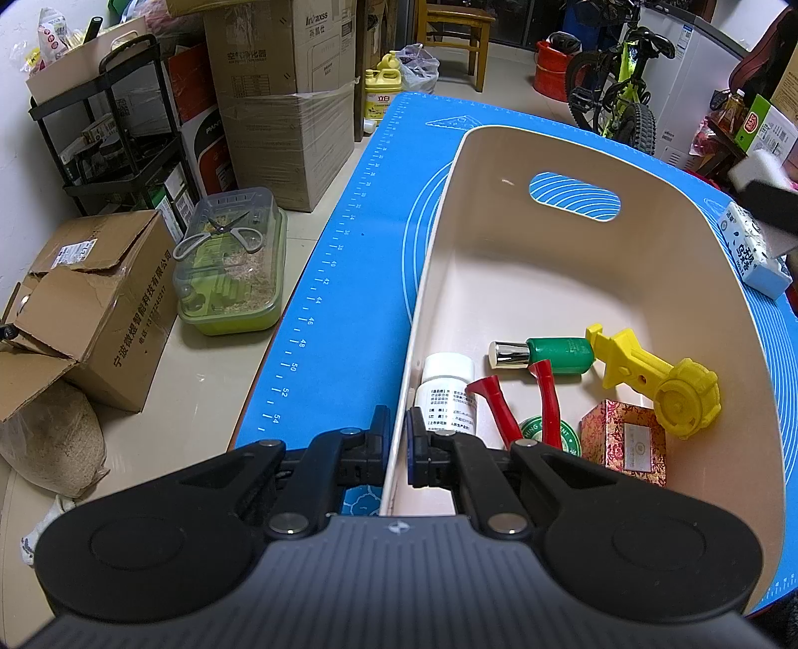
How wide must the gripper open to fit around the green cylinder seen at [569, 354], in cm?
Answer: Looks like 2.6cm.
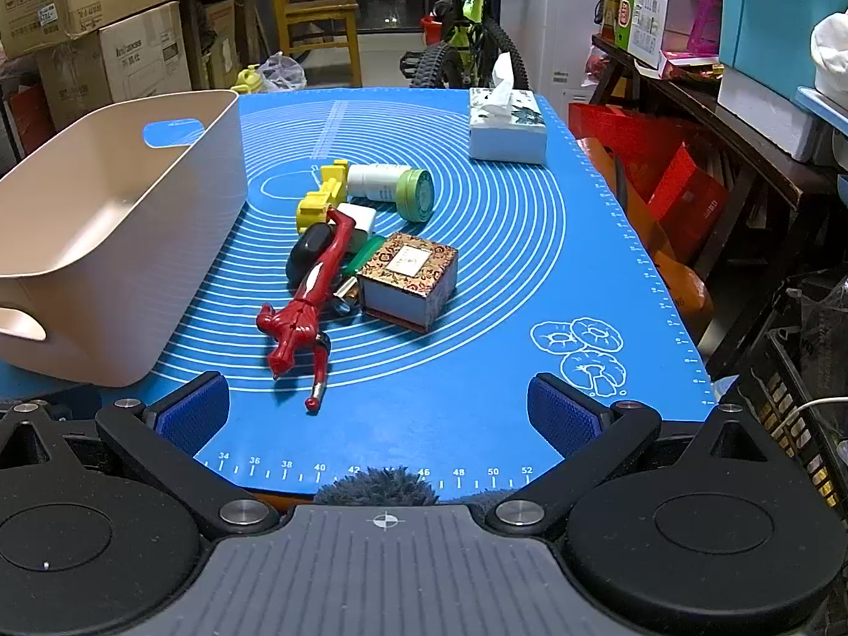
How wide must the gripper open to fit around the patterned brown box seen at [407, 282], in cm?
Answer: Looks like 6.6cm.
